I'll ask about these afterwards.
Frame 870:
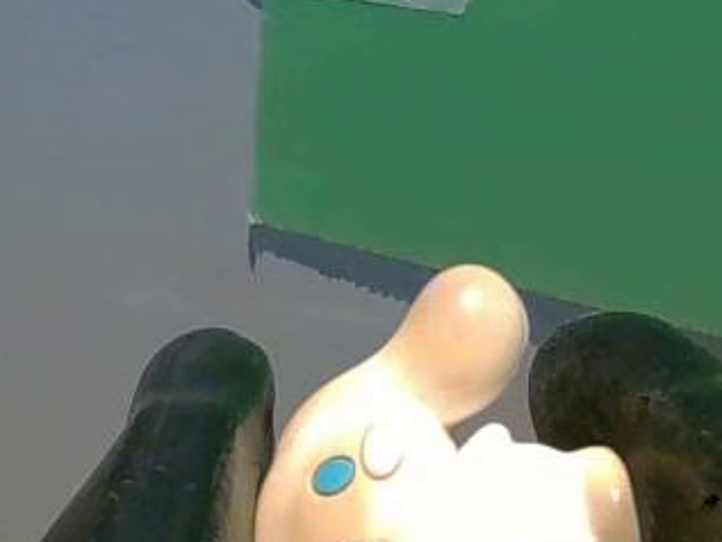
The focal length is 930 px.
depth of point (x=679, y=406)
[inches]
2.9
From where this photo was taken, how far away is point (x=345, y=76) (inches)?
12.9
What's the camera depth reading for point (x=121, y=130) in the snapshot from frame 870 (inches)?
14.4
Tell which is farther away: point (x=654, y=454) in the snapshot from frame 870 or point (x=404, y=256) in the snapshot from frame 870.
point (x=404, y=256) in the snapshot from frame 870
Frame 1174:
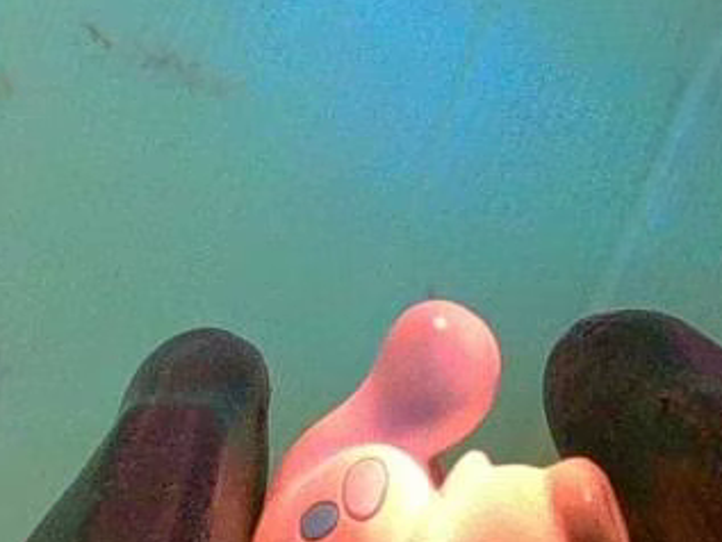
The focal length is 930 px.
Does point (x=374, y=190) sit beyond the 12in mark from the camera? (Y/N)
N
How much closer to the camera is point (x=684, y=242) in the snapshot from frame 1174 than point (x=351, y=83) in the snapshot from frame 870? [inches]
7.8
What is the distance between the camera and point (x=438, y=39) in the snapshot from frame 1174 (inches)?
5.2
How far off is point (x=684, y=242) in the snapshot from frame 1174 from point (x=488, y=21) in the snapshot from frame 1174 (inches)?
1.6
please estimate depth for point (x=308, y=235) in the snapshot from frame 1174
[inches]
5.3
